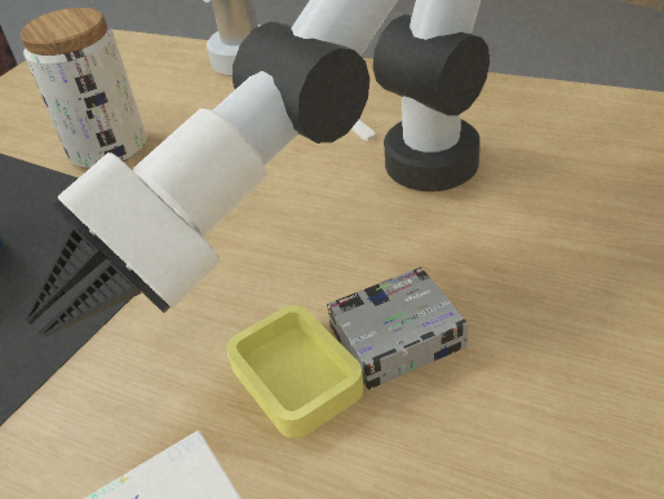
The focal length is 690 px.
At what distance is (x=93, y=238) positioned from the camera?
1.525 ft

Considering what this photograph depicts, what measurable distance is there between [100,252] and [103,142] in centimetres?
29.7

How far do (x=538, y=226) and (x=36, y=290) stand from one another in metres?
0.444

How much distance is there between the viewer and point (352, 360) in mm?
488

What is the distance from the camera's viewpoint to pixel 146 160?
465 millimetres

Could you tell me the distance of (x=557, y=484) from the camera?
1.397ft

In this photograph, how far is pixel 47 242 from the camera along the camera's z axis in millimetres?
657

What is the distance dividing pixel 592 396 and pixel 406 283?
15.3cm

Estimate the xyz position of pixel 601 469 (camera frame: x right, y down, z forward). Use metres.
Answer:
(0.168, 0.137, 0.430)

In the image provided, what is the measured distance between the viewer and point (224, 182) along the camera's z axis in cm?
46.4

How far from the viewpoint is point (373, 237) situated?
0.616 metres

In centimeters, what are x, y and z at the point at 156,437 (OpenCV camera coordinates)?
(-12.2, 13.1, 48.2)

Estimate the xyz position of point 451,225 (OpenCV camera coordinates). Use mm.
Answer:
(108, -22, 617)

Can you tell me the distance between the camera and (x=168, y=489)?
278mm

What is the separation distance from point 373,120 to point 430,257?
9.18 inches

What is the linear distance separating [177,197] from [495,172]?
1.123 feet

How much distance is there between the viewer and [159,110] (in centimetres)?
83.0
